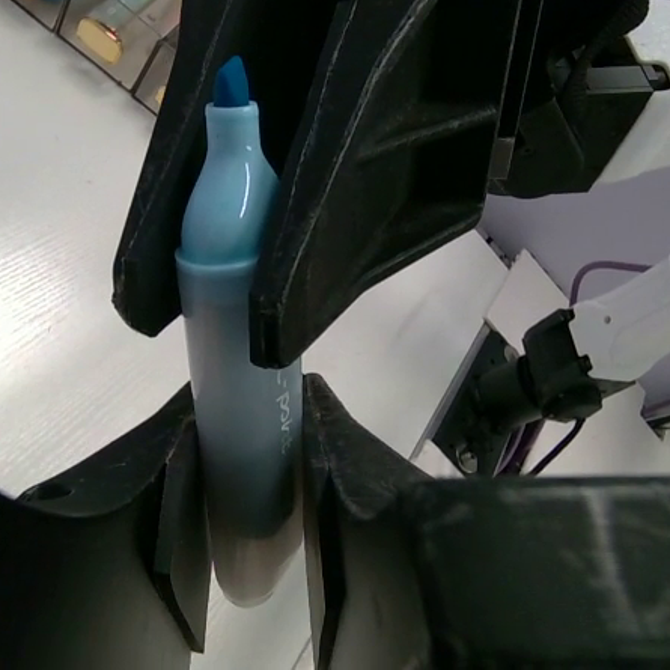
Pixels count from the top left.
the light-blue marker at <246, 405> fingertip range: 53 mm.
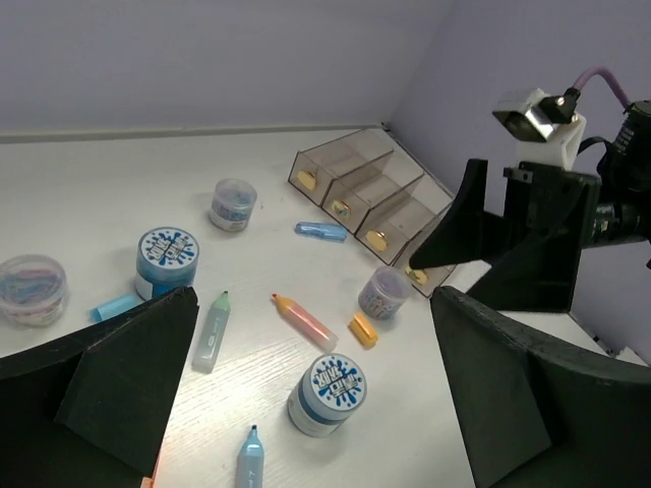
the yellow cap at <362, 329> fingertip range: 386 mm.
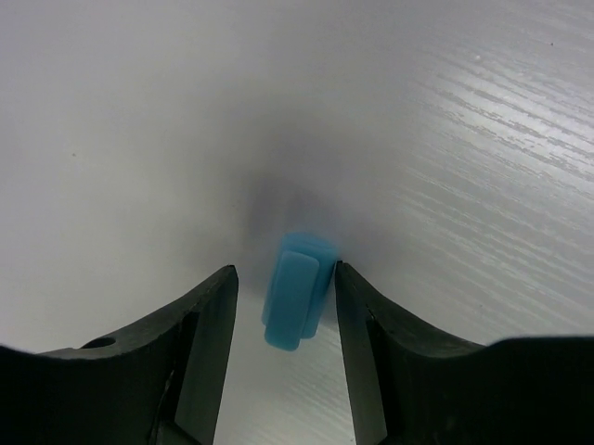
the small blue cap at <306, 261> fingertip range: 14 mm.
